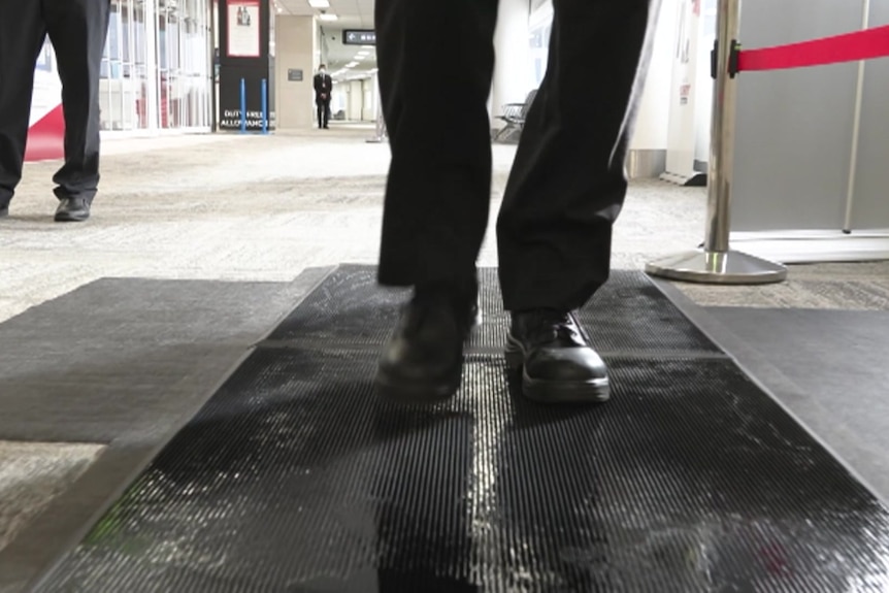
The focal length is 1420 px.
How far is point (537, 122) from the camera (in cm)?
224.0
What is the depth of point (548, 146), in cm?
220.1
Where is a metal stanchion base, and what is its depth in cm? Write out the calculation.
Position in the image: (718, 268)
Edges: (646, 265), (786, 271)
Span in the image = √((786 - 646)² + (271 - 265)²) = 140 px
Actual span ≈ 33.4 cm
Depth = focal length × actual span / span in the image = 1420 × 33.4 / 140 = 338.8 cm
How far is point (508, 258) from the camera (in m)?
2.247
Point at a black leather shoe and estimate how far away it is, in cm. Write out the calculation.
Position in the image: (428, 346)
Edges: (399, 401), (473, 284)
Span in the image = √((473 - 399)² + (401 - 284)²) = 138 px
Actual span ≈ 20.8 cm
Depth = focal length × actual span / span in the image = 1420 × 20.8 / 138 = 214.0 cm
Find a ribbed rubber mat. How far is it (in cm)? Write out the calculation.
Position in the image: (603, 316)
Edges: (294, 313), (718, 350)
Span in the image = √((718 - 294)² + (350 - 313)²) = 426 px
Actual span ≈ 82.1 cm
Depth = focal length × actual span / span in the image = 1420 × 82.1 / 426 = 273.7 cm
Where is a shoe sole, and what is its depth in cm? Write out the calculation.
Position in the image: (554, 386)
Edges: (506, 363), (604, 401)
Span in the image = √((604 - 506)² + (401 - 363)²) = 105 px
Actual span ≈ 16.4 cm
Depth = focal length × actual span / span in the image = 1420 × 16.4 / 105 = 221.8 cm
